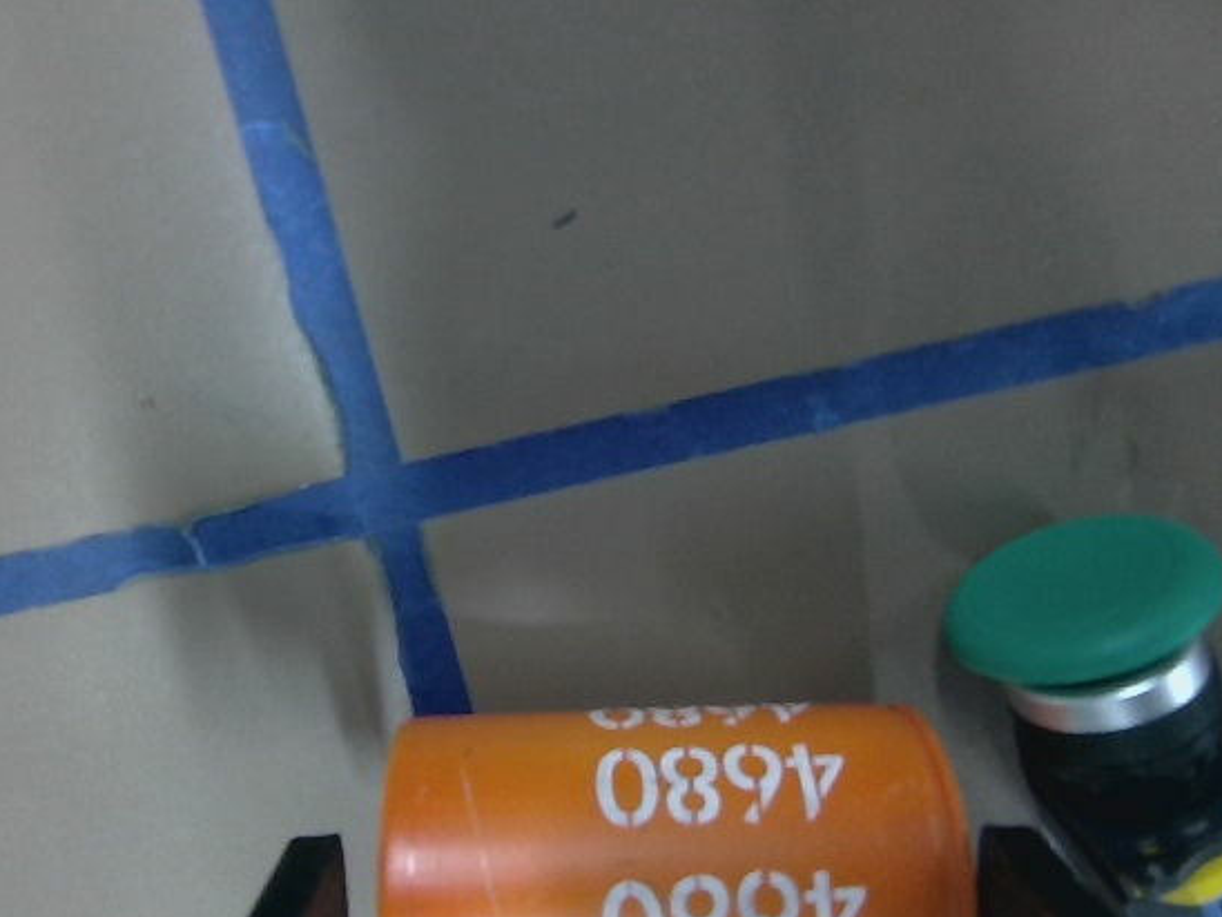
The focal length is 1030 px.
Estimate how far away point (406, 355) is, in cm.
16.1
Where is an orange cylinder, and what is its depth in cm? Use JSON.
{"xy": [692, 860], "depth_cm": 13.8}
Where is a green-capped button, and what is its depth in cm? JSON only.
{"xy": [1098, 596], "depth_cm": 14.6}
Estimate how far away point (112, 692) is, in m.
0.175
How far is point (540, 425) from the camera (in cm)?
16.4
